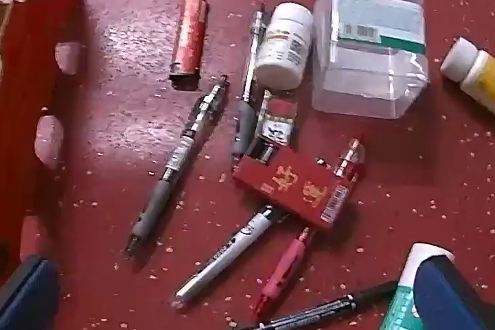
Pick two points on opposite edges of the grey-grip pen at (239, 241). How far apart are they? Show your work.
Physical size ≈ 8.8 cm
Opposite edges: (171, 303), (279, 207)
Size in the image = √((279 − 171)² + (303 − 207)²) = 144 px
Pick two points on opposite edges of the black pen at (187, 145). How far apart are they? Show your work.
Physical size ≈ 13.6 cm
Opposite edges: (127, 254), (226, 75)
Size in the image = √((226 − 127)² + (254 − 75)²) = 205 px
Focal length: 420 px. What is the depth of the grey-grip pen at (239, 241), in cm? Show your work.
Depth = focal length × physical size ÷ size in the image = 420 × 8.8 ÷ 144 = 25.7 cm
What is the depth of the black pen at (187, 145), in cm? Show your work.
Depth = focal length × physical size ÷ size in the image = 420 × 13.6 ÷ 205 = 27.9 cm
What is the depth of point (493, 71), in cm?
25.5
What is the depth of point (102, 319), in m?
0.240
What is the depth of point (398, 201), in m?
0.261
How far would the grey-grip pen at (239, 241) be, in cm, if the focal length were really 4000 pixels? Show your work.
Depth = focal length × physical size ÷ size in the image = 4000 × 8.8 ÷ 144 = 244.4 cm
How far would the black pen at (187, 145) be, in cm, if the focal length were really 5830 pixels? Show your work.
Depth = focal length × physical size ÷ size in the image = 5830 × 13.6 ÷ 205 = 386.8 cm
